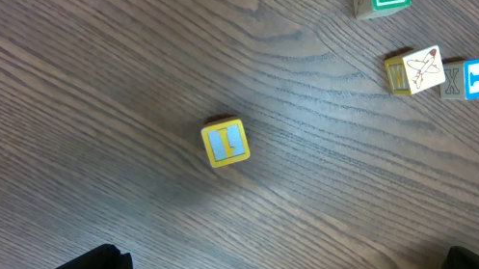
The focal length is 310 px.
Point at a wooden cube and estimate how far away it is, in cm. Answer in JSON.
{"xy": [413, 68], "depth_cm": 23.7}
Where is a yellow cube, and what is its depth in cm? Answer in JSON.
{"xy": [223, 133], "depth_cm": 22.4}
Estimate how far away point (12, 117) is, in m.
0.230
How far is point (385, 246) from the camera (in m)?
0.297
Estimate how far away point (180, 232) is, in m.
0.265
